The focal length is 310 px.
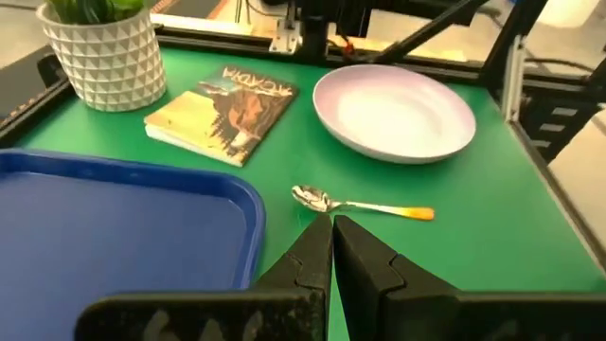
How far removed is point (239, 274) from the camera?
31.7 cm

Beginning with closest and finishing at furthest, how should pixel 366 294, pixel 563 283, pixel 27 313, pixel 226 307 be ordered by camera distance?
1. pixel 226 307
2. pixel 366 294
3. pixel 27 313
4. pixel 563 283

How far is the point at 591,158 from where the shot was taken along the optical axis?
79.15 inches

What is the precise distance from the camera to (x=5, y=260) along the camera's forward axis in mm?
307

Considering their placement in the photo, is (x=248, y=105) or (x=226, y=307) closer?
(x=226, y=307)

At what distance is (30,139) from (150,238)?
10.59 inches

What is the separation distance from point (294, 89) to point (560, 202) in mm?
479

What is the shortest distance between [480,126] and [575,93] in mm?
340

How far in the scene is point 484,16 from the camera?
1.11 meters

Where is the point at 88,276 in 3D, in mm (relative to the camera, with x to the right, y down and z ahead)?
(-218, 103, 304)

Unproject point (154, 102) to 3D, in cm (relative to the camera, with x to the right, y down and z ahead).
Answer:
(-26.4, -12.3, 53.2)

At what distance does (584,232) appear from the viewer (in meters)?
0.42

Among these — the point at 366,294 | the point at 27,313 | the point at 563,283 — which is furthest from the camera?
the point at 563,283

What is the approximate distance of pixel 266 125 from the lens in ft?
1.66

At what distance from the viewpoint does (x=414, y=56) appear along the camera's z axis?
782 millimetres

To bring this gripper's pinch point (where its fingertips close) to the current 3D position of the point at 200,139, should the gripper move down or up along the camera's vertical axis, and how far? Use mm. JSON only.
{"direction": "up", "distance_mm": 69}

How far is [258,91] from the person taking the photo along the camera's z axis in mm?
577

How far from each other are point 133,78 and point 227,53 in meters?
0.27

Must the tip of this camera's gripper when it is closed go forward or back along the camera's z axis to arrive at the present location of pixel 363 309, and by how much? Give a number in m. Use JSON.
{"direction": "back", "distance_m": 0.038}

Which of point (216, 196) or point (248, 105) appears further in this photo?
point (248, 105)

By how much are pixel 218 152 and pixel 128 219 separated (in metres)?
0.14

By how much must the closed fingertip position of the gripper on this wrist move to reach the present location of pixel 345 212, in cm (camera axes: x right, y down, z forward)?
(4.1, 3.2, 29.3)

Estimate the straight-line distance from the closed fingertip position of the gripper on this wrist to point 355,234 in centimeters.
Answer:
2.3

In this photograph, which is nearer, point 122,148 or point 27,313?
point 27,313

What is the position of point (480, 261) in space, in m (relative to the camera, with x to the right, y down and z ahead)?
(0.212, 0.108, 0.369)

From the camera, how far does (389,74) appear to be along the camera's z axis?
2.159 feet

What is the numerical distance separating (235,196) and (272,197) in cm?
4.9
